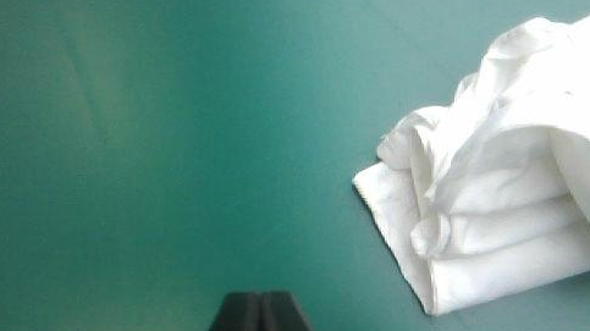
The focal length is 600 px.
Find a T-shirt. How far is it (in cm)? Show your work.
Location: (519, 193)
Endpoints: (494, 41), (544, 284)
Span in pixels = √((544 − 494)² + (284 − 41)²) = 248 px
True span ≈ 13.6 cm
Depth = focal length × true span ÷ span in pixels = 600 × 13.6 ÷ 248 = 32.9 cm
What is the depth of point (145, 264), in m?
0.381
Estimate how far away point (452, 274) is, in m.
0.329
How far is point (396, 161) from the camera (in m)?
0.364
